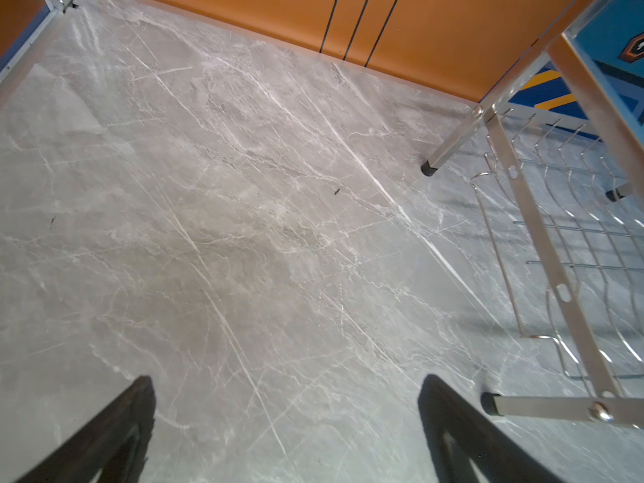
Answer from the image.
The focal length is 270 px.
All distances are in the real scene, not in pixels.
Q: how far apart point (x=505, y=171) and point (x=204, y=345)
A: 28.2 centimeters
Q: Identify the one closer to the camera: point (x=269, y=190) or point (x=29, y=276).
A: point (x=29, y=276)
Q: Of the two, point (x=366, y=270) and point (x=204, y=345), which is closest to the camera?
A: point (x=204, y=345)
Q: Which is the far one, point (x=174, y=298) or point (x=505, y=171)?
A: point (x=505, y=171)
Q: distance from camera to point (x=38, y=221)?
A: 17.9 centimeters
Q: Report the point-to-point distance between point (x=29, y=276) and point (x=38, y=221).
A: 4.1 centimeters
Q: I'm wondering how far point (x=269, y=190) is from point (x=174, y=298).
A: 12.2 centimeters
